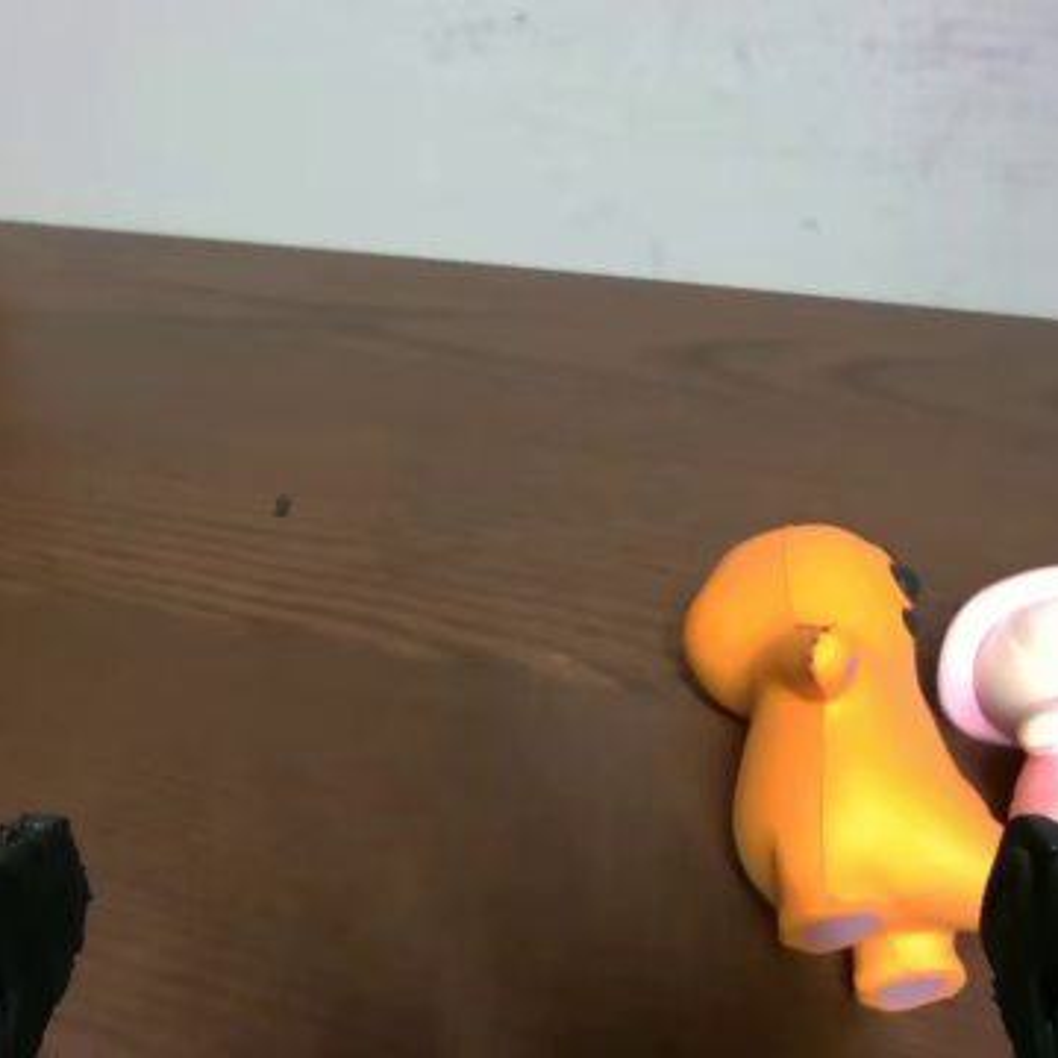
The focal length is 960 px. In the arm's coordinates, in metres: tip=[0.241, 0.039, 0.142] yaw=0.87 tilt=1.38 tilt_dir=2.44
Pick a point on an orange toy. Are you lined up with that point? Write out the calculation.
Orange toy: pixel (868, 833)
Where the gripper would land if lowered vertically: below the picture
Error right in the picture ≈ 0.085 m
Error up in the picture ≈ 0.081 m
Picture right, in the arm's axes = (cos(yaw), sin(yaw)) = (cos(0.87), sin(0.87)) = (0.645, 0.764)
Picture up, in the arm's axes = (-sin(yaw), cos(yaw)) = (-0.764, 0.645)
Move = error right * picture right + error up * picture up = 0.085 * (0.645, 0.764) + 0.081 * (-0.764, 0.645) = (-0.007, 0.117) m
Goal = tip + move = (0.241, 0.039) + (-0.007, 0.117) = (0.234, 0.156) m
Length of the move = sqrt((-0.007)^2 + 0.117^2) = 0.117 m
Lined up (within 0.02 m)? 0.117 >= 0.02, so no
